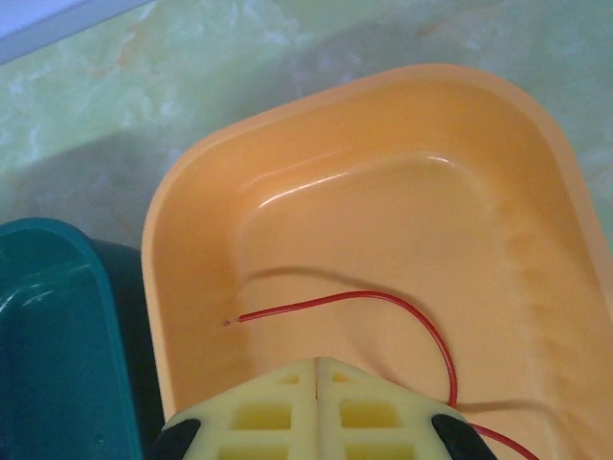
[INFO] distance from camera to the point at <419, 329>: 7.2 inches.
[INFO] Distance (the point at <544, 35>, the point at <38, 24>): 13.5 inches.
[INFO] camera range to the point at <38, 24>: 11.1 inches.
